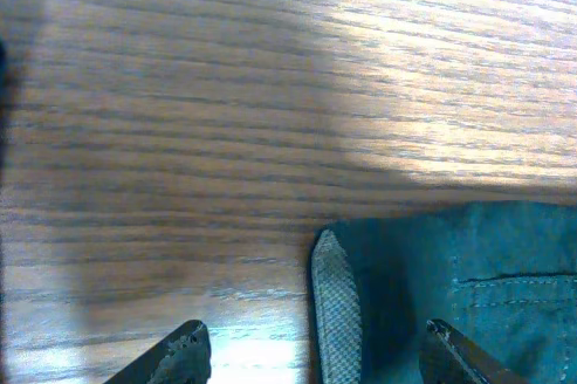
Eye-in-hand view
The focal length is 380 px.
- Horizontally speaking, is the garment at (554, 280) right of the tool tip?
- yes
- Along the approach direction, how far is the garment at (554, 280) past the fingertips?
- around 3.5 centimeters
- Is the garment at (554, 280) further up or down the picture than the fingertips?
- up
